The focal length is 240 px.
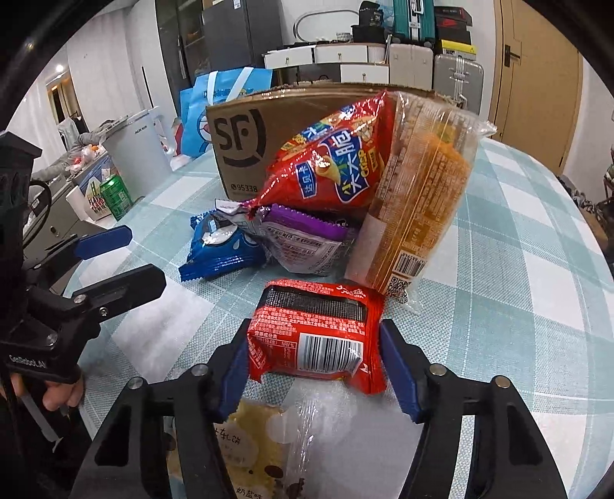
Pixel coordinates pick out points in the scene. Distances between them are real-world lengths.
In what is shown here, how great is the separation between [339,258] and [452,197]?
8.9 cm

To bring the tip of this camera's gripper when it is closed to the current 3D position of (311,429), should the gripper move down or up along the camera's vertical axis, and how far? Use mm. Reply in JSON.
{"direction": "down", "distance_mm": 53}

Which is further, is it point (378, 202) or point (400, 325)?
point (400, 325)

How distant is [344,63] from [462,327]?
2.044 metres

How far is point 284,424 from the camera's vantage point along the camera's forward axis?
0.320 feet

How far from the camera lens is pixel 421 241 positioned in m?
0.118

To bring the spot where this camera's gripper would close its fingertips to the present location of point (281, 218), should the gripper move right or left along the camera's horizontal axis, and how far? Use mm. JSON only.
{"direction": "left", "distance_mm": 19}

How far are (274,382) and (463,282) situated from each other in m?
0.157

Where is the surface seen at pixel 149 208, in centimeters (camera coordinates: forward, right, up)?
(27.2, -24.6, 8.2)

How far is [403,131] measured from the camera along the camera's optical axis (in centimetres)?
10.3

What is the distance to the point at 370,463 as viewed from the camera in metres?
0.089

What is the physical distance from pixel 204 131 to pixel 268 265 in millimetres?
609

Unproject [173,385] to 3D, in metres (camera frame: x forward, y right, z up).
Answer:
(0.065, -0.052, -0.043)

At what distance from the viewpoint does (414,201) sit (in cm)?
11.1

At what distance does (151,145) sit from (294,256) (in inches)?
25.66

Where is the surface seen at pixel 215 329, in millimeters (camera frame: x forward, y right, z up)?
(151, -72, -46)

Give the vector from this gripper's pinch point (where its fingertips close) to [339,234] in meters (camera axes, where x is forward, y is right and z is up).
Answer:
(0.016, 0.012, 0.055)

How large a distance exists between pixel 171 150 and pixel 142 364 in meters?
0.747

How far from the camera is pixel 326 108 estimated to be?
139 mm

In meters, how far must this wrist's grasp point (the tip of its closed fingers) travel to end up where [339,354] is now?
0.022

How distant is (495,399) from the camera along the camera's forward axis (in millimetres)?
51

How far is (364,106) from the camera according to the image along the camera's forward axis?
116 millimetres

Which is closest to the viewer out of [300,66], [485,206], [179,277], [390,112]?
[390,112]

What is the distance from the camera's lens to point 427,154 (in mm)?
100

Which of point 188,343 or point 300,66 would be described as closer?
point 188,343

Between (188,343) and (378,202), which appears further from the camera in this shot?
(188,343)

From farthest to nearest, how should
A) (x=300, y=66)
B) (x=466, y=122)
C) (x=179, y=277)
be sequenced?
(x=300, y=66)
(x=179, y=277)
(x=466, y=122)
